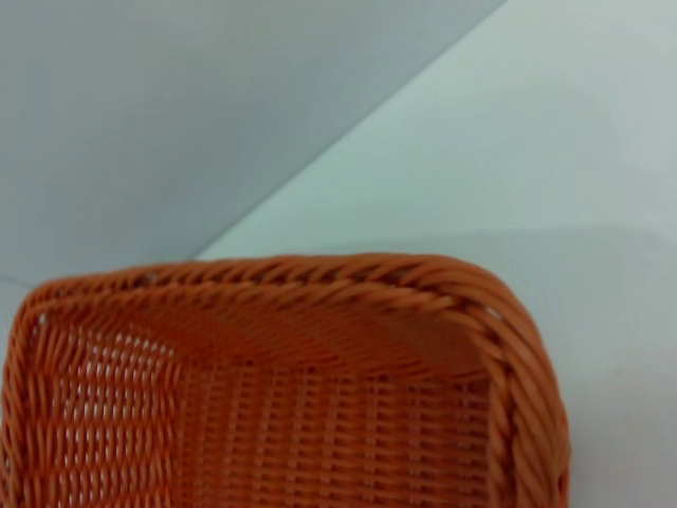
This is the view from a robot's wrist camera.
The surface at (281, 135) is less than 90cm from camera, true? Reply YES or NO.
YES.
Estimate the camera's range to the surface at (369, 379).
Approximately 31.4cm.
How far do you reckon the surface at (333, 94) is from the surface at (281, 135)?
It's about 4.1cm.
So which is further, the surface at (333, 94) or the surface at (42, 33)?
The surface at (333, 94) is more distant.
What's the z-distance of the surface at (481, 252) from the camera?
That's 31.0cm.
